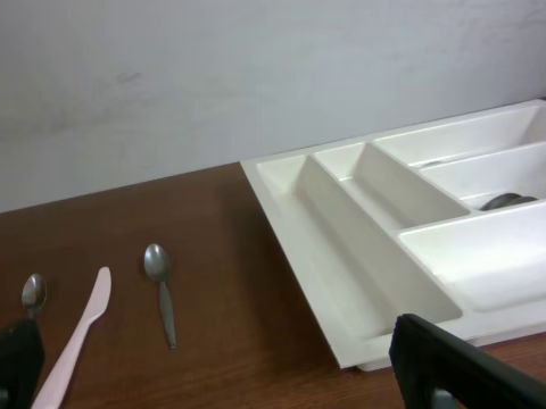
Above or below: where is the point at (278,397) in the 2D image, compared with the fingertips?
below
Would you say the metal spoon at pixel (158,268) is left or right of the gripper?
left
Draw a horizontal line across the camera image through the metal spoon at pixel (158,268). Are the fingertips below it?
yes
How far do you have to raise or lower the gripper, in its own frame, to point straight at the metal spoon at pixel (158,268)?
down: 0.161 metres
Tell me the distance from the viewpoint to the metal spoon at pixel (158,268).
0.393 metres
